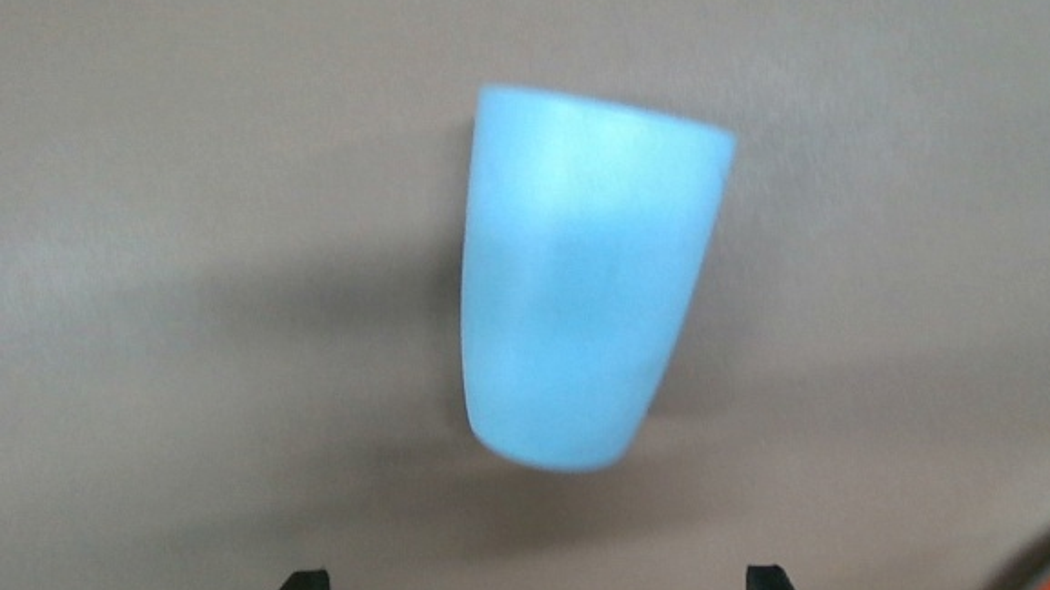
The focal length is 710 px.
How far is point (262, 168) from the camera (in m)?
0.25
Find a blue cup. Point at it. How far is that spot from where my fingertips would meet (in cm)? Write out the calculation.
Where the fingertips would meet: at (540, 579), depth ≈ 16.4 cm
Blue cup: at (595, 193), depth ≈ 18.4 cm
Ahead = object depth − fingertip depth = 18.4 − 16.4 = 2.0 cm
Right of the fingertips ≈ 1.3 cm
Down from the fingertips ≈ -9.4 cm
Straight-line distance = √(ahead² + right² + down²) = √(2.0² + 1.3² + (-9.4)²) = 9.7 cm
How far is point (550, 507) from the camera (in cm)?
26.9
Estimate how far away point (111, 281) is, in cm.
25.9
